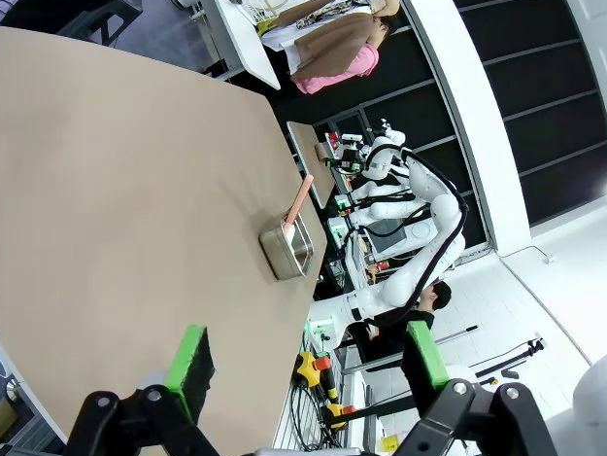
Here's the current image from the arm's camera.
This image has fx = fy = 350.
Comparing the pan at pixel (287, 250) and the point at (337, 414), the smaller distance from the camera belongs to the pan at pixel (287, 250).
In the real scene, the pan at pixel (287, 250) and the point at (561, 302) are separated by 11 feet, point to point.
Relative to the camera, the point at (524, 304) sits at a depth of 10 feet.
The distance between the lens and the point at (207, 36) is 11 feet.
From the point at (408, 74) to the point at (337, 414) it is 13 feet.
